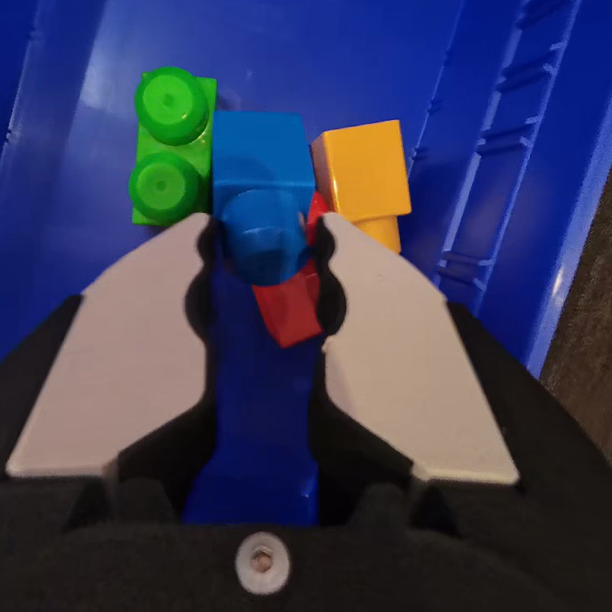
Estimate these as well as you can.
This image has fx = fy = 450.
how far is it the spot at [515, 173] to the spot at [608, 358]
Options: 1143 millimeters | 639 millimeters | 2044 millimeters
1143 millimeters
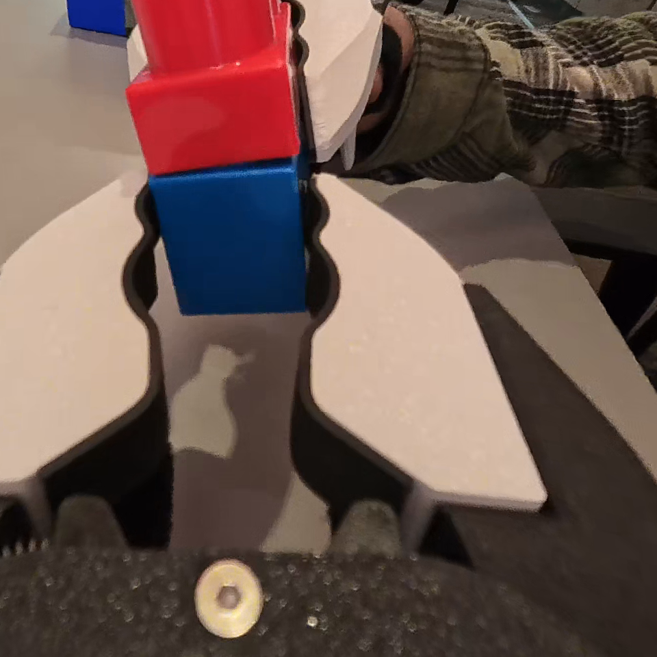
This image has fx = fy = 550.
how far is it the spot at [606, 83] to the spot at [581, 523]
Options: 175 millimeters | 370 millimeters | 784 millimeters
370 millimeters
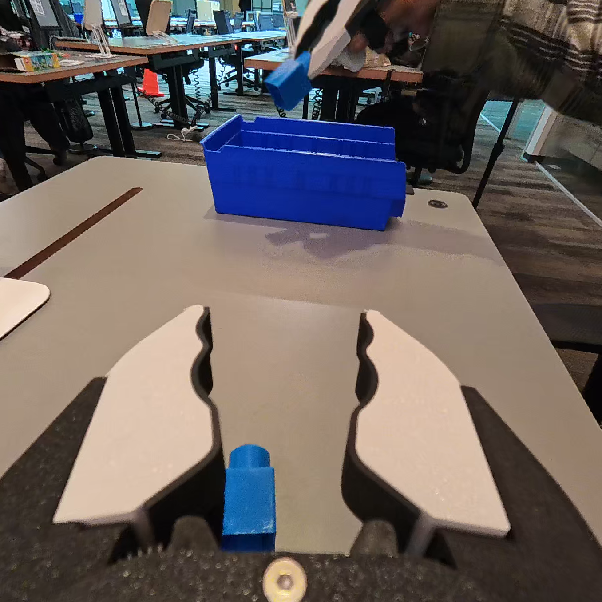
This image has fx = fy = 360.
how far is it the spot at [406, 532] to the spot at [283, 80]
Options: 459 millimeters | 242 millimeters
459 millimeters
